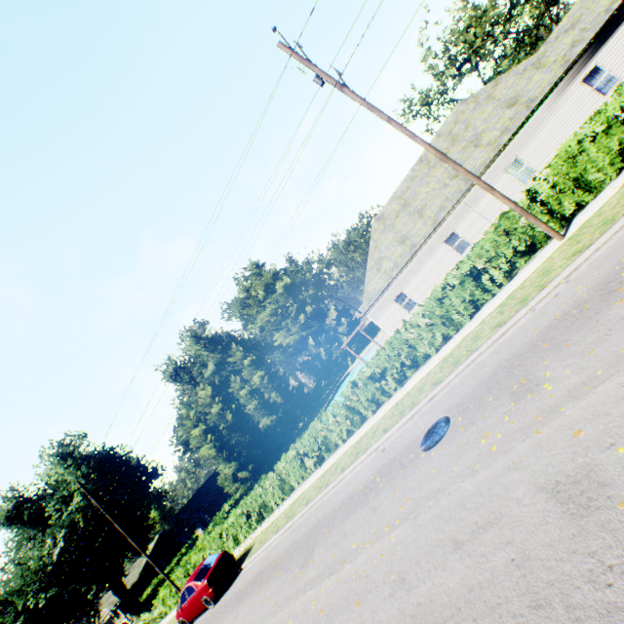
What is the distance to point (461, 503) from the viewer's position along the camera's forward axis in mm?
5379

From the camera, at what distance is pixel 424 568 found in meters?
5.04

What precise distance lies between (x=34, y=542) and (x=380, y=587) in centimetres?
5048

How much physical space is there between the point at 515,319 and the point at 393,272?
1343 cm

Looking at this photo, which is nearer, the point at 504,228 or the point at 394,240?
the point at 504,228

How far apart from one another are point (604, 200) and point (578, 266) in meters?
3.08

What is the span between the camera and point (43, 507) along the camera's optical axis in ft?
122

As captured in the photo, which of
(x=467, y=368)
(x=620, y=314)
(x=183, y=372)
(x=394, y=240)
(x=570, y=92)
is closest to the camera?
(x=620, y=314)

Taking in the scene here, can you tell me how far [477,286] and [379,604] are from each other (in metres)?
10.2

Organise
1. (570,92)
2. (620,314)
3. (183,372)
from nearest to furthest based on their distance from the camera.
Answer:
(620,314), (570,92), (183,372)

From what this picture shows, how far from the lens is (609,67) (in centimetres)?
1567

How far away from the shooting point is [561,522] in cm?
370

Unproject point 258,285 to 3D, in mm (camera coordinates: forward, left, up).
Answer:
(52344, 8915, 4498)

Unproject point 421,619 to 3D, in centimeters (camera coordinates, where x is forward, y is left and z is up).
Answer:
(440, -155, -434)

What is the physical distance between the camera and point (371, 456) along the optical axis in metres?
11.0

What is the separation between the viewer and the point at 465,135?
2058 cm

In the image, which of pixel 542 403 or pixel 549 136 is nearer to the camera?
pixel 542 403

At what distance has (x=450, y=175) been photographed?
802 inches

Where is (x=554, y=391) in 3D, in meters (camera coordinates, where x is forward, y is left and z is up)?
(5.39, -4.18, -1.37)

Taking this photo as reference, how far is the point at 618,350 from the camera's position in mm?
4809

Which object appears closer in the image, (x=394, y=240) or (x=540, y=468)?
(x=540, y=468)

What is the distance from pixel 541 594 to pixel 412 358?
32.7 feet

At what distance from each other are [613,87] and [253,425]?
136 feet
